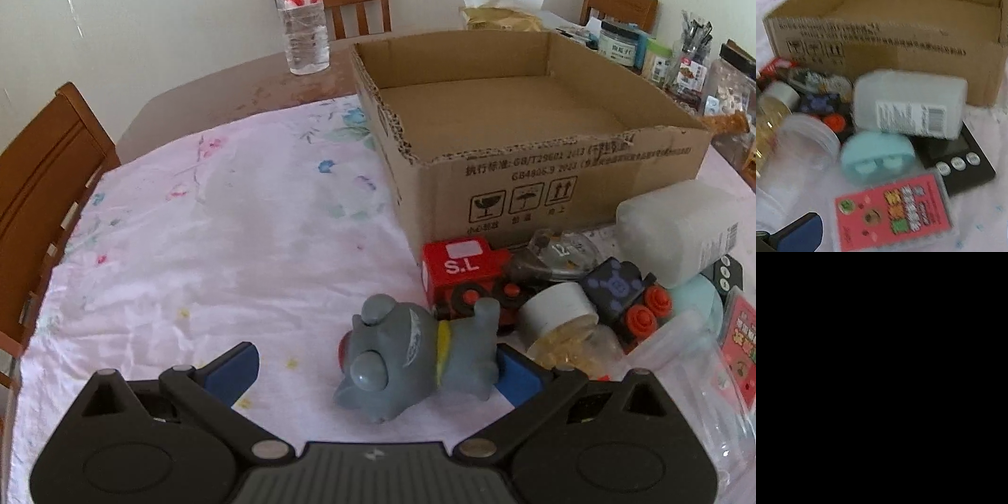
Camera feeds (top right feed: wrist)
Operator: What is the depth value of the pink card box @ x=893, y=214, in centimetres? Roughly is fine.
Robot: 19 cm
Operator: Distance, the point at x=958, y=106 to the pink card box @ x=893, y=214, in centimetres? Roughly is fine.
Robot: 9 cm
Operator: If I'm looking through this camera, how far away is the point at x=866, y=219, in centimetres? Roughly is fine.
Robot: 20 cm
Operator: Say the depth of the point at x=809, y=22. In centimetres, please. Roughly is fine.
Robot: 26 cm
